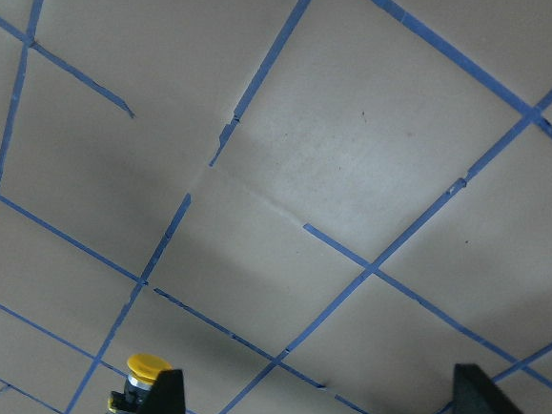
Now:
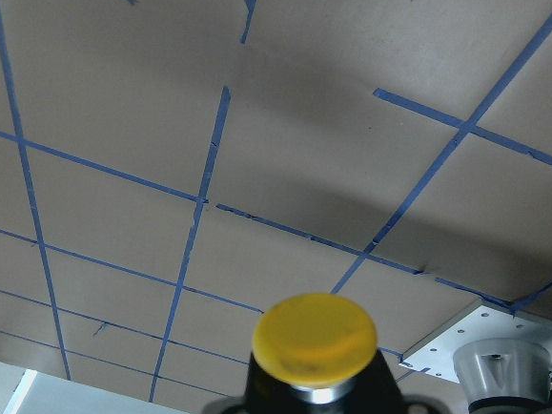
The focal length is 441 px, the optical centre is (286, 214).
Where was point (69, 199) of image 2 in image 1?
[18, 255]
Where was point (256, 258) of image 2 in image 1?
[178, 346]
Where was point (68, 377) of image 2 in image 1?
out of view
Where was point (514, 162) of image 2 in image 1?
[405, 304]
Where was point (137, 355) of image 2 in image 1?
out of view
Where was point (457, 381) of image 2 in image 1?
out of view
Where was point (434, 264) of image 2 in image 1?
[335, 382]
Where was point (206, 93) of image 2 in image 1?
[171, 195]
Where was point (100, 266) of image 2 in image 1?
[24, 324]
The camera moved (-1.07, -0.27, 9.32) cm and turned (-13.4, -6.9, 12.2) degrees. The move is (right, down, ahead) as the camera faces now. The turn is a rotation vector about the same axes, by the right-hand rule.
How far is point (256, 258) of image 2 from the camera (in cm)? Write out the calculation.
Match in image 1: (178, 346)
Lens distortion: small
Corrected for the turn = (178, 346) rotated by (13.4, 6.9, -12.2) degrees = (254, 251)
Parallax in y = 251 − 258 = -7 px, too small to triangulate
Depth by eye ≈ 67.3 cm
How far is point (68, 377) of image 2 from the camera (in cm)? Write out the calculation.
Match in image 1: out of view, so can't triangulate
Depth by eye ≈ 126.2 cm
